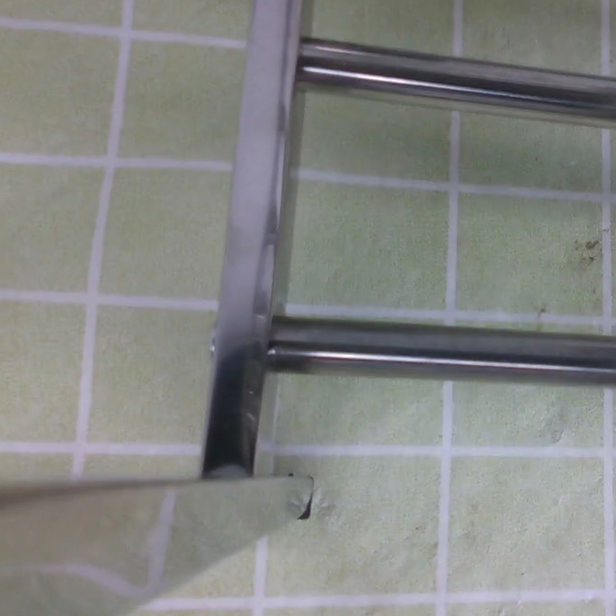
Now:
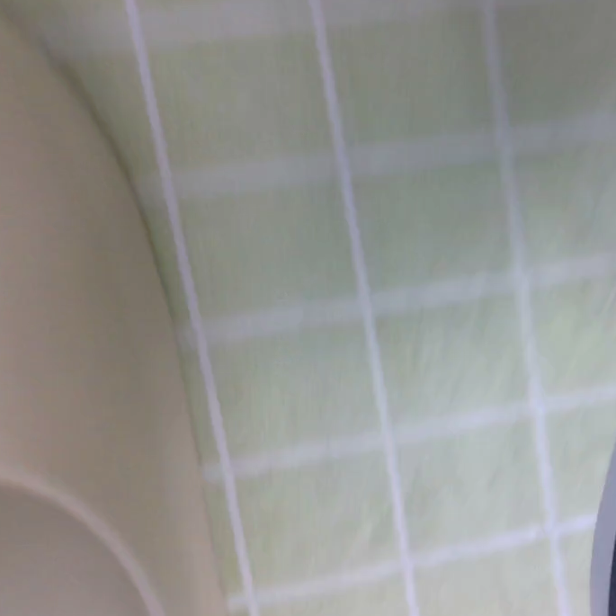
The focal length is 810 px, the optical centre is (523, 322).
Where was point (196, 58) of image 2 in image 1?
out of view
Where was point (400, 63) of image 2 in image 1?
out of view
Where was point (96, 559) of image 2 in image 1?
out of view
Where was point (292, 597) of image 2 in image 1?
out of view
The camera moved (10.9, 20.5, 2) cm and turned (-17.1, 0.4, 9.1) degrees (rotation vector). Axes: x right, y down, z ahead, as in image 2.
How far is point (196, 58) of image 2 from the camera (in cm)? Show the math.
Same point in image 1: out of view, so can't triangulate
Depth by eye ≈ 22.5 cm
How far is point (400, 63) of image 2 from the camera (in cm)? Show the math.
Same point in image 1: out of view, so can't triangulate
Depth by eye ≈ 23.4 cm
